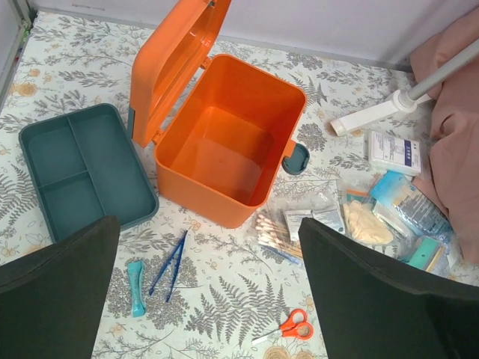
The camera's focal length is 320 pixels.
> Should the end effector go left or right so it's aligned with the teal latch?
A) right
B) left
A)
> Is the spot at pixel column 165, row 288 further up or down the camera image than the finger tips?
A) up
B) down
B)
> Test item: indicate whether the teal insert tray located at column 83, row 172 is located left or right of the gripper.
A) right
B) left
B)
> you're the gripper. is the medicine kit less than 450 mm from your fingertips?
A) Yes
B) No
A)
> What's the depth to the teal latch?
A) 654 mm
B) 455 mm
B)
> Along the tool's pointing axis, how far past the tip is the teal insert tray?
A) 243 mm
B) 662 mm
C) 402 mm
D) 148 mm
A)
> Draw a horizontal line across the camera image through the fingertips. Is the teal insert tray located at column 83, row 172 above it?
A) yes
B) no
A)
